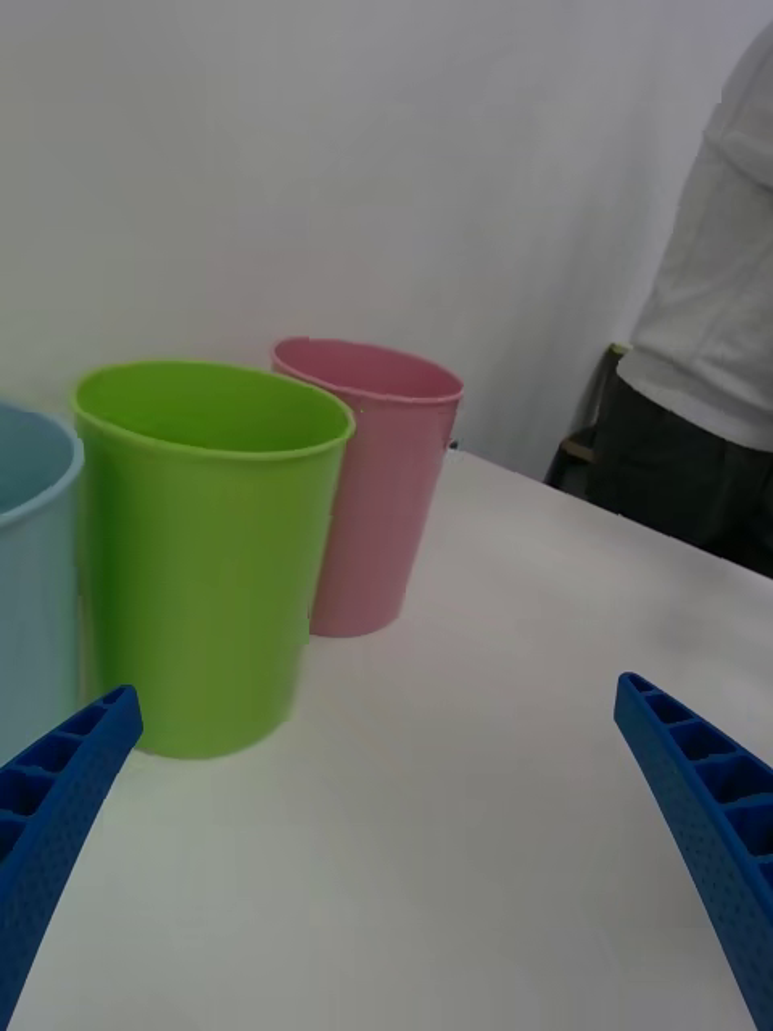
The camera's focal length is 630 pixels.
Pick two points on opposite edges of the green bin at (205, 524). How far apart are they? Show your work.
True size ~ 26.5 cm
Opposite edges: (214, 364), (214, 754)
Size in the image = 754 - 364 = 390 px
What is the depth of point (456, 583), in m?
0.668
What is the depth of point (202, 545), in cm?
33.2
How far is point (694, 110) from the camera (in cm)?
134.1
